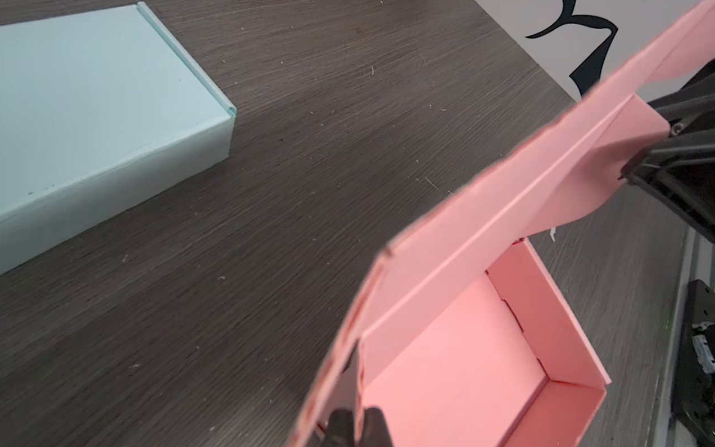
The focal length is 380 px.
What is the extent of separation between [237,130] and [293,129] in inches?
1.85

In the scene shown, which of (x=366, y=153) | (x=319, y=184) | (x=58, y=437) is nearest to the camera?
(x=58, y=437)

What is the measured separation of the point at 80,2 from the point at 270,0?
16.9 centimetres

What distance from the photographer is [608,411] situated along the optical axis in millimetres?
312

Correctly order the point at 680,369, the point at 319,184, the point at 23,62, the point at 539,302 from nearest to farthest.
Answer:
the point at 23,62 < the point at 539,302 < the point at 319,184 < the point at 680,369

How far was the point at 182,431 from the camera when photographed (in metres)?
0.188

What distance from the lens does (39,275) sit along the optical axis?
0.633 feet

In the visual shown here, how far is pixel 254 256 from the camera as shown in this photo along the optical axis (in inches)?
9.73

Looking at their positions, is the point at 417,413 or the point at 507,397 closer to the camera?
the point at 417,413

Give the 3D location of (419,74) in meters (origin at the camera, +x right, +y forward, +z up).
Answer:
(0.072, 0.436, 0.162)

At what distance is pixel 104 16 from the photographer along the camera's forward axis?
23.4 centimetres

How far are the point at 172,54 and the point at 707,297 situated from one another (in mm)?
588

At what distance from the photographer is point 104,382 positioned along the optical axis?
0.605ft

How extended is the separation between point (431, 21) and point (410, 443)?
18.91 inches

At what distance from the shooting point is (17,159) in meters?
0.175

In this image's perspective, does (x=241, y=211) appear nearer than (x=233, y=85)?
Yes

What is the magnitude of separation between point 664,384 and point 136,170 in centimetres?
46.5

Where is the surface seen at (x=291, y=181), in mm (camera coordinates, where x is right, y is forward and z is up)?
(-50, 287, 30)

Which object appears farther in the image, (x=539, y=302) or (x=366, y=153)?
(x=366, y=153)

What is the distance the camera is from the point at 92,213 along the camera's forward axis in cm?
20.6

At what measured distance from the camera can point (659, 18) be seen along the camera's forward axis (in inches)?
20.92

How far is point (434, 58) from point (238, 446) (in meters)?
0.433

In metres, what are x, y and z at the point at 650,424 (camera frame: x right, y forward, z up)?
(0.247, 0.325, -0.159)
